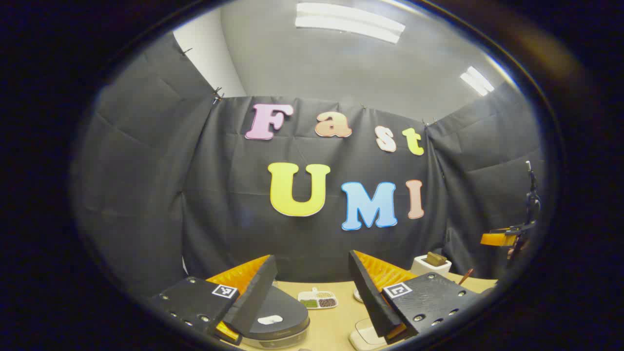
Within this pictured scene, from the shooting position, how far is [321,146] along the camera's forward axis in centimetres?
99.9

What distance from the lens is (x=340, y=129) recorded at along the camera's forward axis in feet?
3.518

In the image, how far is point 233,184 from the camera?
2.643 feet

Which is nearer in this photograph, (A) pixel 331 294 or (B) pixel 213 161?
(A) pixel 331 294

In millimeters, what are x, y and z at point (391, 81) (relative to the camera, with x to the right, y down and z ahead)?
(1314, -1813, 1847)

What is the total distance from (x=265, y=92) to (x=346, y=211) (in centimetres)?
295.2

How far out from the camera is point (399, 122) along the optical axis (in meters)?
1.217

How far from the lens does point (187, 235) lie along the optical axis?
603 mm

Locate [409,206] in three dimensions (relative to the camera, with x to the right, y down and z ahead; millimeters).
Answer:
(707, 238, 953)

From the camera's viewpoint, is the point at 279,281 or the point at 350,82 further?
the point at 350,82

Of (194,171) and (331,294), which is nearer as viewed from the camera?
(331,294)

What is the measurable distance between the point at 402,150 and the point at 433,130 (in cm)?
48.4

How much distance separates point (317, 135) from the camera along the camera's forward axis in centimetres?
102.9

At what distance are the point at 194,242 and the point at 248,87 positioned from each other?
10.254 ft

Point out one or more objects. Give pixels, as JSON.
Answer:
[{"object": "cooker", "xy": [278, 317]}]

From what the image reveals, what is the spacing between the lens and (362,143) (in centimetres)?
104.1

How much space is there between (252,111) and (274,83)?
6.354 ft

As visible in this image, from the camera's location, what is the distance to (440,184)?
0.989 m
